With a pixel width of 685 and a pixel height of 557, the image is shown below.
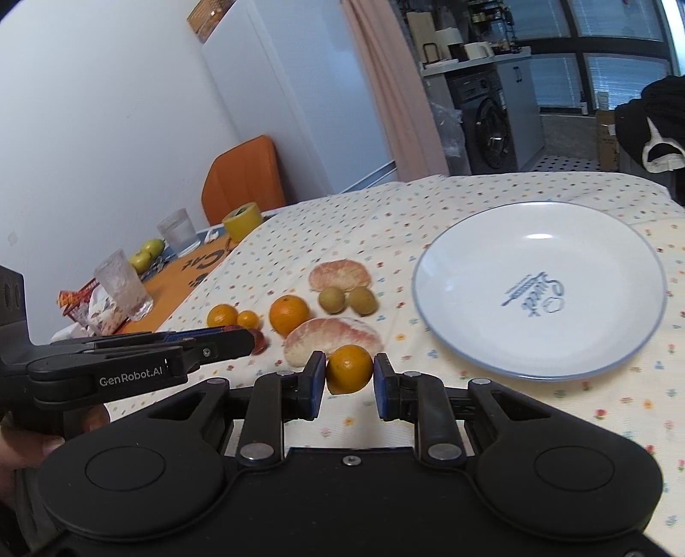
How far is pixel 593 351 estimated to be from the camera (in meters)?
0.17

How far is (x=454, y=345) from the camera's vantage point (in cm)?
18.9

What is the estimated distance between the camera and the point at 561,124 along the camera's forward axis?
6.328ft

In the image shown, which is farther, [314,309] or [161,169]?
[161,169]

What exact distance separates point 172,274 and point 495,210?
635 millimetres

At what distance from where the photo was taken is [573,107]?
181.2cm

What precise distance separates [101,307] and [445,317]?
2.101 feet

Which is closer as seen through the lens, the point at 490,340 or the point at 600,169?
the point at 490,340

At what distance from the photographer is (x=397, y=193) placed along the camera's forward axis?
478 millimetres

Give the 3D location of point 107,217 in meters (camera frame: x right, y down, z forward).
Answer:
(-1.013, -0.271, 1.012)

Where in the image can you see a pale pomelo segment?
(334, 339)

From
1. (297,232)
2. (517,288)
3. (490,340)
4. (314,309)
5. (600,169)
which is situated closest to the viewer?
(490,340)

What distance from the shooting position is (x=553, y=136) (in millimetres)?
2049

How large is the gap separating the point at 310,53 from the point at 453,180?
0.80 metres

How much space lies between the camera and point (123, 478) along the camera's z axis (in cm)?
3.8

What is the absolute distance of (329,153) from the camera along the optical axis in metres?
1.04

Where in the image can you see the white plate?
(471,343)

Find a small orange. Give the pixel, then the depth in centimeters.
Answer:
[349, 369], 12.5 centimeters

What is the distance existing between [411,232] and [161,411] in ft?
1.16

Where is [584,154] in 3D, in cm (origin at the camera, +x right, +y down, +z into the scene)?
(185.6, -102.9, 190.6)
